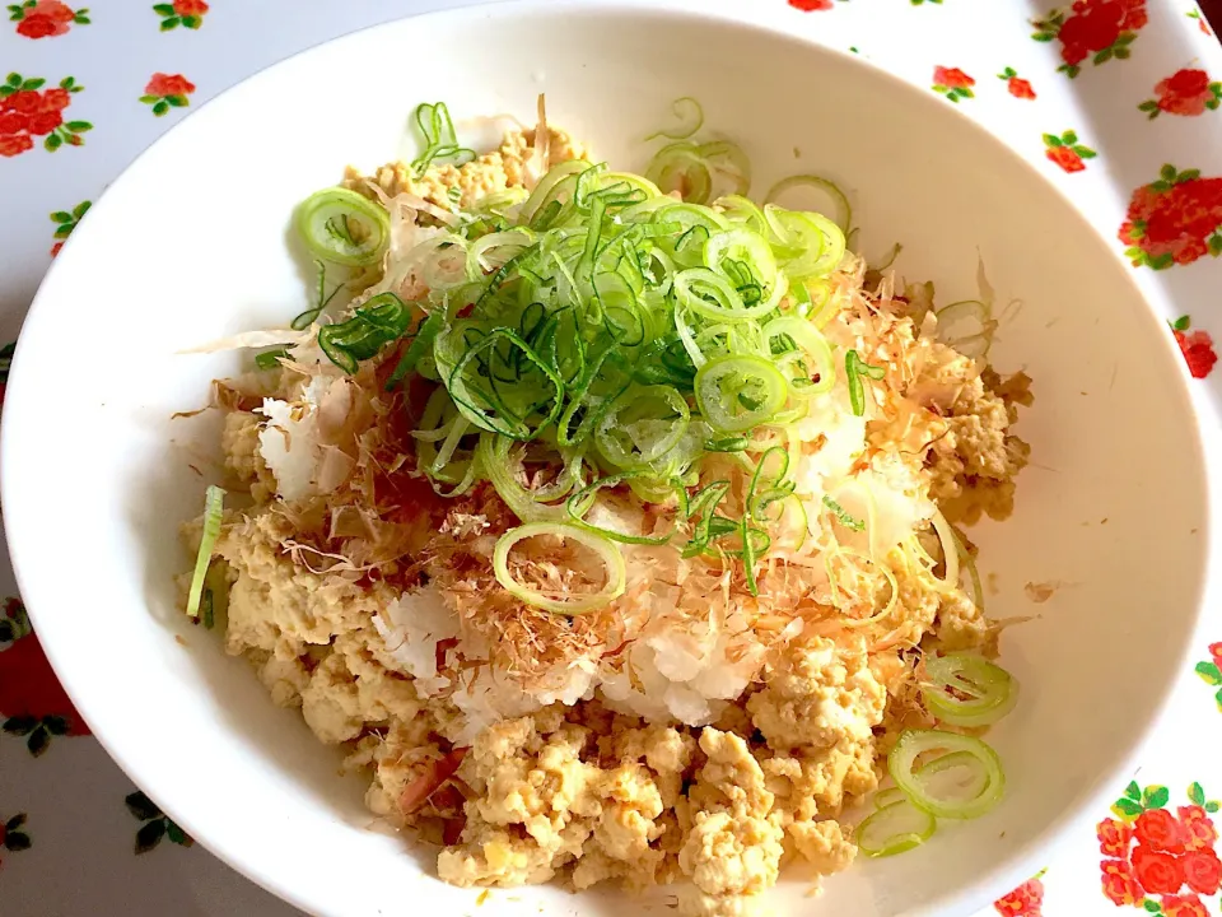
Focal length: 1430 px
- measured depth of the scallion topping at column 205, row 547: 0.230 m
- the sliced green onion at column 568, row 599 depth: 0.220 m
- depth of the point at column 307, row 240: 0.265 m
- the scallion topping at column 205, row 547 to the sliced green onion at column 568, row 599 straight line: 0.060 m
